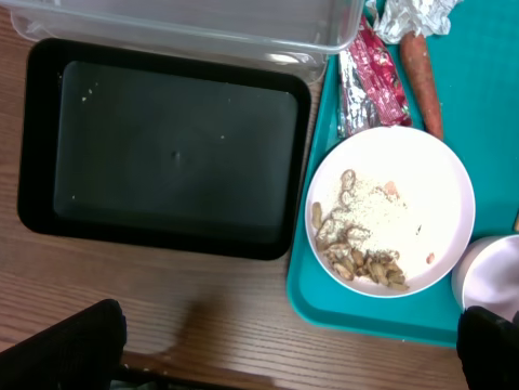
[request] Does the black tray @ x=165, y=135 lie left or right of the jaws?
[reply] left
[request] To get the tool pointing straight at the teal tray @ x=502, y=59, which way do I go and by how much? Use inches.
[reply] 9.2 right, 1.5 up
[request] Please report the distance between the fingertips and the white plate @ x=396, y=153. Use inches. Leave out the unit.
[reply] 12.5
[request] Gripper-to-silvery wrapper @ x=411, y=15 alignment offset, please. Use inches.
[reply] 4.6 right, 3.2 up
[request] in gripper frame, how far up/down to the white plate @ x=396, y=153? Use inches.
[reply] 2.1 down
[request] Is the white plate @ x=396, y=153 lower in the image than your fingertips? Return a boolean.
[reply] False
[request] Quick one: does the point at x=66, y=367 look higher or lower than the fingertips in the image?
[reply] Lower
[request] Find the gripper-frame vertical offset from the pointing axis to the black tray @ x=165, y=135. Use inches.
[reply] 1.4 down
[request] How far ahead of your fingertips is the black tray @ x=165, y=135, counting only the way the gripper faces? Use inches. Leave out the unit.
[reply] 11.6
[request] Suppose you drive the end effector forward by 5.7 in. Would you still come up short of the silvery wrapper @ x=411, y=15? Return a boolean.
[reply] True
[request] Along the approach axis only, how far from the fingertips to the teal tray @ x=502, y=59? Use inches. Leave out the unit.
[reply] 13.7
